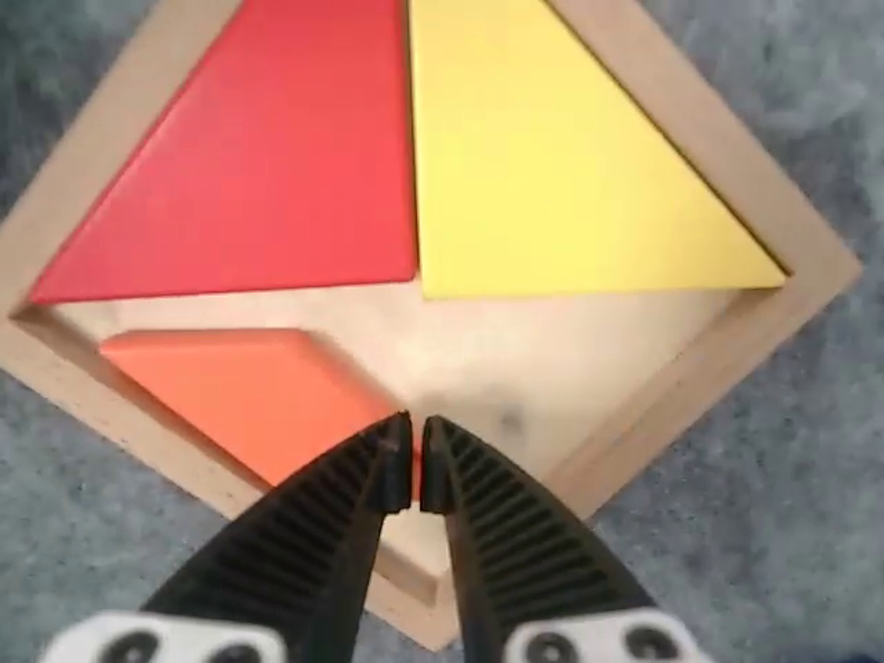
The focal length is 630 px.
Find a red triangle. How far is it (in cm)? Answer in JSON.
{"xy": [278, 181], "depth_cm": 10.8}
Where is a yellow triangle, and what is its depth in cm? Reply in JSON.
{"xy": [553, 166], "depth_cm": 10.8}
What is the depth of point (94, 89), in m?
0.11
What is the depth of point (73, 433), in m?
0.13
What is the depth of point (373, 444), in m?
0.12
